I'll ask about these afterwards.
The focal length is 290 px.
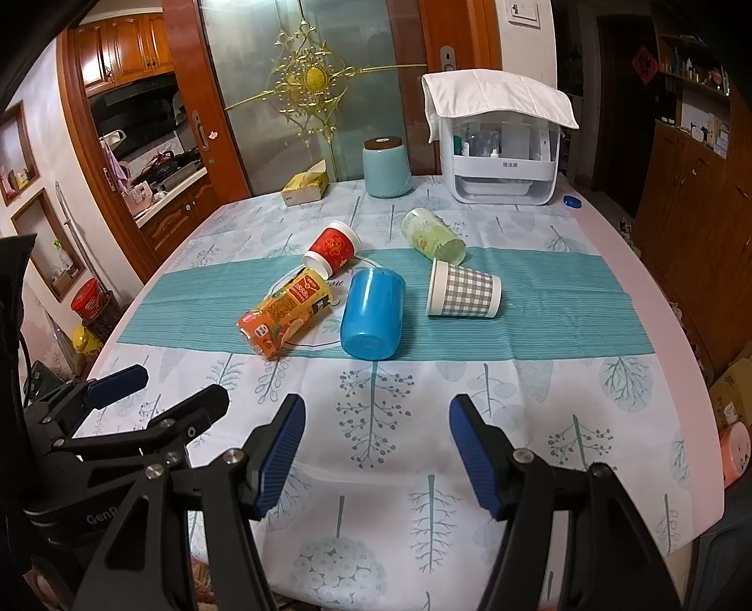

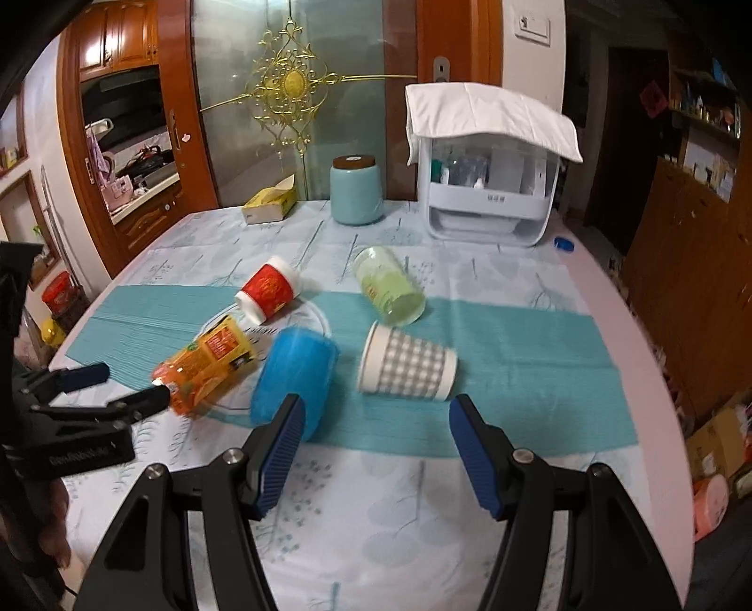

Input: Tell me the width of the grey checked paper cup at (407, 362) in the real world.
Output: About 2 inches.
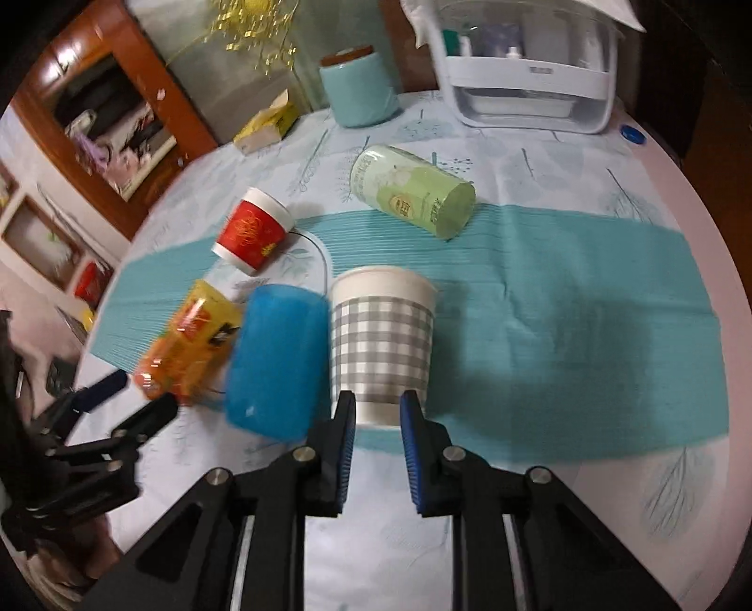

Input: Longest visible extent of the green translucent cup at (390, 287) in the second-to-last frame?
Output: About 5 inches.
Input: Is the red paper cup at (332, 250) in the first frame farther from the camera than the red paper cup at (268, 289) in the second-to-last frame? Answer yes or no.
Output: Yes.
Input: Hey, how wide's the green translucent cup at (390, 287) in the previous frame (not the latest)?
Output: About 2 inches.
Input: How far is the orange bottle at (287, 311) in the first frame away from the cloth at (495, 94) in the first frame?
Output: About 21 inches.
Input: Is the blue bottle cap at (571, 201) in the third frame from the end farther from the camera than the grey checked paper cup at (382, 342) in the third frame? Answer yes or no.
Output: Yes.
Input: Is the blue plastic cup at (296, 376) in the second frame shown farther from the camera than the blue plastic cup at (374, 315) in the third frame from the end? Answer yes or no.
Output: No.
